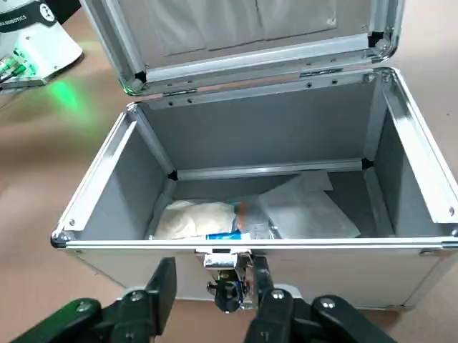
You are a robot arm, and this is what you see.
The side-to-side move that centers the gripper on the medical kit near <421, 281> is 12.0 cm right.
